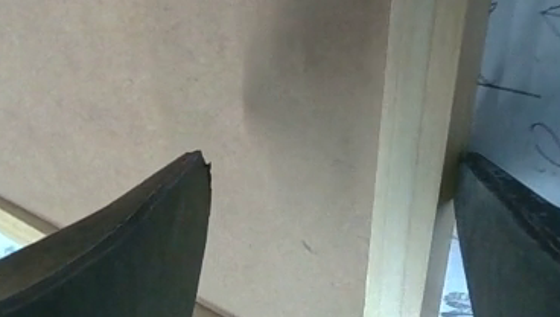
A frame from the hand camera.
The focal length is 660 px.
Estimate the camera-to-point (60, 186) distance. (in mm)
approx. 246 mm
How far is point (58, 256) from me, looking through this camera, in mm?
approx. 92 mm
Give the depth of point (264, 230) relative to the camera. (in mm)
approx. 192 mm
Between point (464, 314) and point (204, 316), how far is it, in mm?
approx. 95 mm
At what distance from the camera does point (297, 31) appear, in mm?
approx. 149 mm
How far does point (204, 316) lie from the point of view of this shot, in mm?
approx. 232 mm
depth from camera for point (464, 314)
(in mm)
approx. 173 mm
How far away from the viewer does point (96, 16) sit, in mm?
approx. 188 mm
